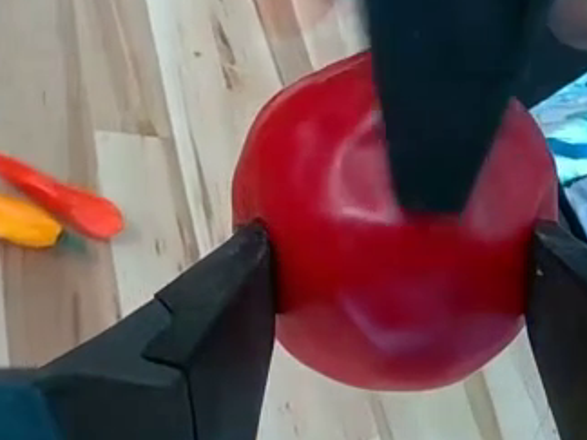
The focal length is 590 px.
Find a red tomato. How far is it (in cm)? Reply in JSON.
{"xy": [401, 285], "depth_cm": 9.5}
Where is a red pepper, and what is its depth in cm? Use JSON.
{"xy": [86, 210], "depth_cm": 23.7}
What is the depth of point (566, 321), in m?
0.085
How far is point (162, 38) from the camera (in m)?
0.325
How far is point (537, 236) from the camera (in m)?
0.097
